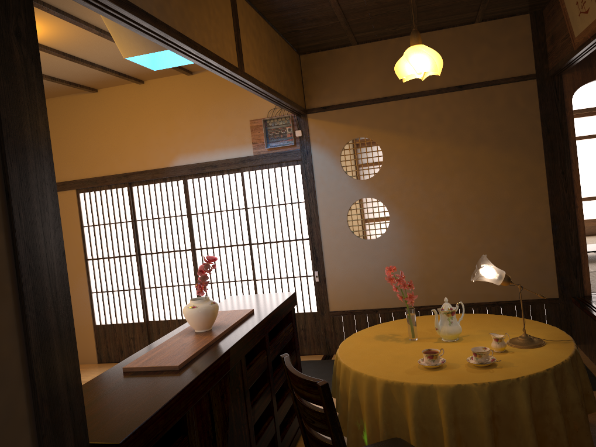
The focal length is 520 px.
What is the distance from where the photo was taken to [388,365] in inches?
109

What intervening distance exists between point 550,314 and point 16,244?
4.65 metres

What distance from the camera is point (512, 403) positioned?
2.40 meters

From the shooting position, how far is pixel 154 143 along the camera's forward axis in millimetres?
5588

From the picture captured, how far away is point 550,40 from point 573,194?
138 cm

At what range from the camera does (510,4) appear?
14.3 feet

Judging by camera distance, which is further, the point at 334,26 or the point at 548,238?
the point at 548,238

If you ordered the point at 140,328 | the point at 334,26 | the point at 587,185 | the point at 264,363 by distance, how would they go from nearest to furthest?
the point at 264,363 < the point at 334,26 < the point at 140,328 < the point at 587,185

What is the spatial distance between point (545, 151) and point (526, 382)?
2921 millimetres

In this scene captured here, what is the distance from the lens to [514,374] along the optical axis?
2.45 metres

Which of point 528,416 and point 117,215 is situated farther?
point 117,215

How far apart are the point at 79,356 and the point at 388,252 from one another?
12.3 ft

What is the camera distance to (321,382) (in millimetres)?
1904

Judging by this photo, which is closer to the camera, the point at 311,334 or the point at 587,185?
the point at 311,334

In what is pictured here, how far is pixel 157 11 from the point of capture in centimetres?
229

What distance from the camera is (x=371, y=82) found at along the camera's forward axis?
5002 mm

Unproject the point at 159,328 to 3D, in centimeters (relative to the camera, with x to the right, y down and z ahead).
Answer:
(-153, 117, 580)

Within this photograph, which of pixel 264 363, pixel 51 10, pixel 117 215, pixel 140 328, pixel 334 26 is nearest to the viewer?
pixel 264 363

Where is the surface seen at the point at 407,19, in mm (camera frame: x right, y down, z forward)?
(948, -1763, 4423)

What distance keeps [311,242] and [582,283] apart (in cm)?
253

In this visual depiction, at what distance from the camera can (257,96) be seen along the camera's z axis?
208 inches

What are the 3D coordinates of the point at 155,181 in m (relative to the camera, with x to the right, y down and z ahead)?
(-1.56, -0.47, 5.67)

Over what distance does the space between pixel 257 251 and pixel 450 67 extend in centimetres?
374
